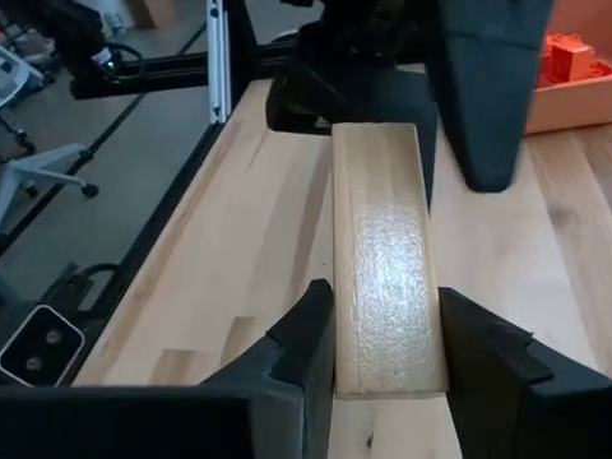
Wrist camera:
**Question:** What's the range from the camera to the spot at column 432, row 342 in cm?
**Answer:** 9.1

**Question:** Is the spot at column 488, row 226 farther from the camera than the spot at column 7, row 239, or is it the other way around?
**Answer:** spot at column 7, row 239

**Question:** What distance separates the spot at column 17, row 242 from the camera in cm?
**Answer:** 181.5

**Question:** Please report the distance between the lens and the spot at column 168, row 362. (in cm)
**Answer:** 27.9

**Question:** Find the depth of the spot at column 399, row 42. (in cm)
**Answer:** 16.1

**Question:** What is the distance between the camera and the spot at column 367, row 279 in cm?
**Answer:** 9.8

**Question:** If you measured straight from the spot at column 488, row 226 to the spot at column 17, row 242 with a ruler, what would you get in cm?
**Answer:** 199.6

